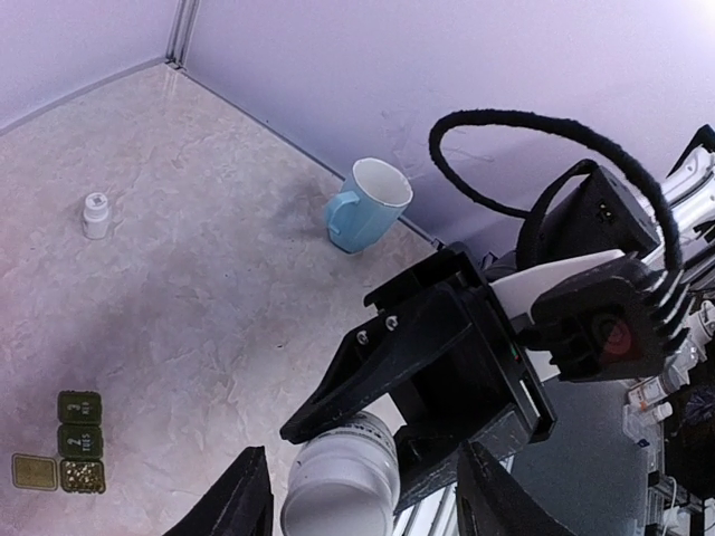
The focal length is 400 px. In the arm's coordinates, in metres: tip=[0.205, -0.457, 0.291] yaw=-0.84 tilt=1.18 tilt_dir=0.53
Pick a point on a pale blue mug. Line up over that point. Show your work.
Pale blue mug: pixel (351, 233)
Spot straight below the gripper: (363, 464)
Offset right in the image ≈ 0.102 m (as if seen from straight overhead; perspective puts the point's pixel left of the landing spot)
Offset up in the image ≈ 0.329 m
Image right, in the arm's axes = (cos(yaw), sin(yaw)) = (cos(-0.84), sin(-0.84)) = (0.667, -0.745)
Image up, in the arm's axes = (-sin(yaw), cos(yaw)) = (0.745, 0.667)
Move = offset right × image right + offset up × image up = 0.102 × (0.667, -0.745) + 0.329 × (0.745, 0.667) = (0.313, 0.143) m
Goal = tip + move = (0.205, -0.457) + (0.313, 0.143) = (0.518, -0.314) m
Length of the move = √(0.313² + 0.143²) = 0.344 m
Already lined up (within 0.02 m)? 0.344 ≥ 0.02, so no
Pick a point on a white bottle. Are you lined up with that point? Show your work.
White bottle: pixel (343, 480)
Spot straight below the gripper: (363, 464)
Offset right in the image ≈ -0.007 m
Offset up in the image ≈ -0.005 m
Image right, in the arm's axes = (cos(yaw), sin(yaw)) = (cos(-0.84), sin(-0.84)) = (0.667, -0.745)
Image up, in the arm's axes = (-sin(yaw), cos(yaw)) = (0.745, 0.667)
Move = offset right × image right + offset up × image up = -0.007 × (0.667, -0.745) + (-0.005) × (0.745, 0.667) = (-0.008, 0.002) m
Goal = tip + move = (0.205, -0.457) + (-0.008, 0.002) = (0.197, -0.455) m
Length of the move = √((-0.008)² + 0.002²) = 0.008 m
Lined up (within 0.02 m)? 0.008 < 0.02, so yes
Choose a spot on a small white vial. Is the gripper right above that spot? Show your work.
Small white vial: pixel (95, 214)
Spot straight below the gripper: (363, 464)
Offset right in the image ≈ -0.196 m
Offset up in the image ≈ 0.249 m
Image right, in the arm's axes = (cos(yaw), sin(yaw)) = (cos(-0.84), sin(-0.84)) = (0.667, -0.745)
Image up, in the arm's axes = (-sin(yaw), cos(yaw)) = (0.745, 0.667)
Move = offset right × image right + offset up × image up = -0.196 × (0.667, -0.745) + 0.249 × (0.745, 0.667) = (0.055, 0.312) m
Goal = tip + move = (0.205, -0.457) + (0.055, 0.312) = (0.260, -0.145) m
Length of the move = √(0.055² + 0.312²) = 0.317 m
Lined up (within 0.02 m)? 0.317 ≥ 0.02, so no
